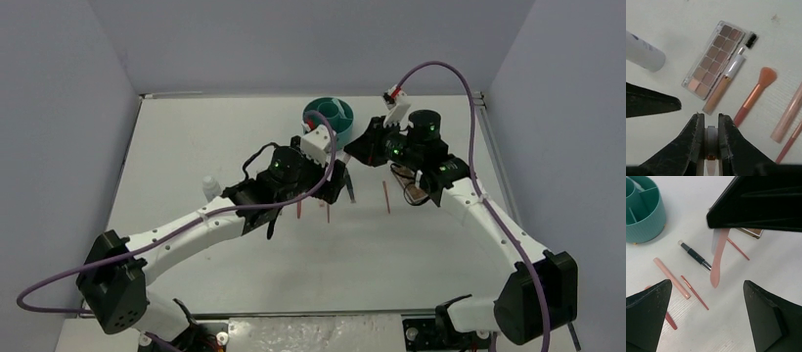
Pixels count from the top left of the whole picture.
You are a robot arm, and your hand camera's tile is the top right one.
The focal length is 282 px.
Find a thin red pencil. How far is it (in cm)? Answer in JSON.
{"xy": [791, 138], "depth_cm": 36.5}
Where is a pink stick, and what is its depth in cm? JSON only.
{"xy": [799, 97], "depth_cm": 37.2}
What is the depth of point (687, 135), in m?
0.109
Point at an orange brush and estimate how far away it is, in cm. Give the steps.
Position in the image: (755, 97)
Edge pixels: (741, 122), (771, 68)
Span in the image = √((771 − 741)² + (122 − 68)²) = 62 px
Real span ≈ 8.9 cm
Depth = focal length × real span / span in the image = 282 × 8.9 / 62 = 40.5 cm
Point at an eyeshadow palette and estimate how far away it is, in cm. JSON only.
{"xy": [714, 55], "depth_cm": 46.8}
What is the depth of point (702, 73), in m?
0.470
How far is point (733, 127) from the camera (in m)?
0.119
